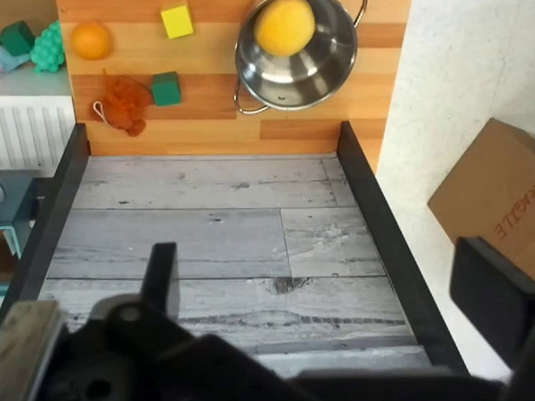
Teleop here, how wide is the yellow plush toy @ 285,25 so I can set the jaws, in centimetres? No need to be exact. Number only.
7

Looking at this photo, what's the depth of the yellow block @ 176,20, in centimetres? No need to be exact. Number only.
55

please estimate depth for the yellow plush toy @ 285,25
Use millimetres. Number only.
543

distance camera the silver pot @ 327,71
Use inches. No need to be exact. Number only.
23

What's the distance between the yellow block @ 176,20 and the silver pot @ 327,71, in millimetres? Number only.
180

